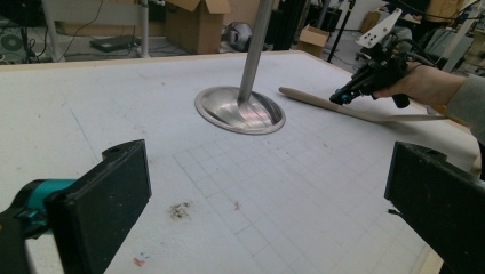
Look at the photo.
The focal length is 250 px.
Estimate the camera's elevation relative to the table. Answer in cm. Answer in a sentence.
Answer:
It's 19.6 cm up.
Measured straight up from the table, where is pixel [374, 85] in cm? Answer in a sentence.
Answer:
It's 6.7 cm up.
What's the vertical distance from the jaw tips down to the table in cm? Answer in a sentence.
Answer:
The drop is 12.8 cm.
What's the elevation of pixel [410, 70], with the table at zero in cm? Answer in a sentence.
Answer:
Its height is 10.7 cm.
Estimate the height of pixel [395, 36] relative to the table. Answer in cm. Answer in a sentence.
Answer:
Its height is 15.1 cm.
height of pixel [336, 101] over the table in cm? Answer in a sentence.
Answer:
Its height is 1.7 cm.
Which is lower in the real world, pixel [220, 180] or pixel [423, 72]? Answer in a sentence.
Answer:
It's pixel [220, 180].
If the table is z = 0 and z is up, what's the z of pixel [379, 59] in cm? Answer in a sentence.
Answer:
It's 11.1 cm up.
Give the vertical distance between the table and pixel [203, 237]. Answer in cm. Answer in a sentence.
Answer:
It's 0.0 cm up.
